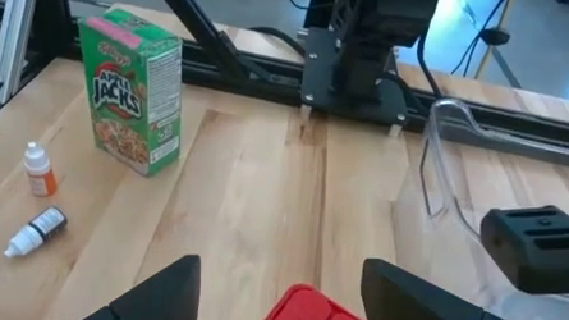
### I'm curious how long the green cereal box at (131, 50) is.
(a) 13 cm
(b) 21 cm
a

